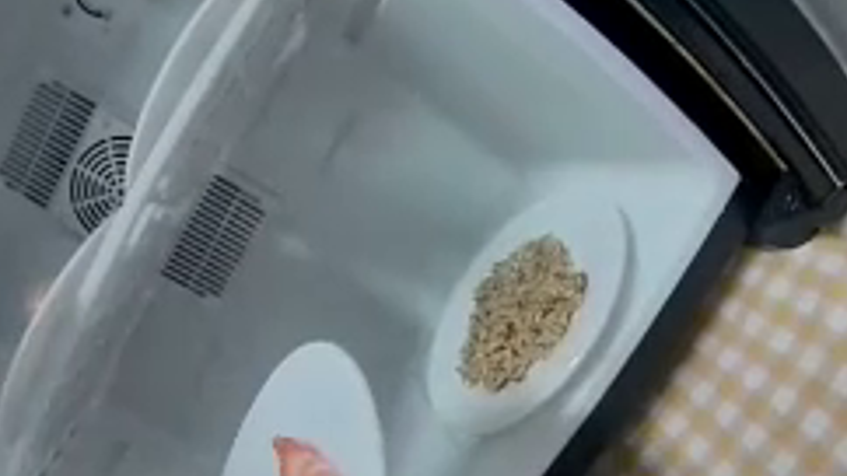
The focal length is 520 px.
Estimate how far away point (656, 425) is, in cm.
25.1
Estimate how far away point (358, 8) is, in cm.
26.4
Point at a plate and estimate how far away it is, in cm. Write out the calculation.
Position in the image: (586, 222)
Edge pixels: (442, 417), (613, 204)
Span in pixels = √((613 - 442)² + (417 - 204)²) = 273 px
True span ≈ 15.4 cm
Distance from the camera = focal length · true span / span in pixels = 520 · 15.4 / 273 = 29.3 cm
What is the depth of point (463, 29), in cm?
22.2
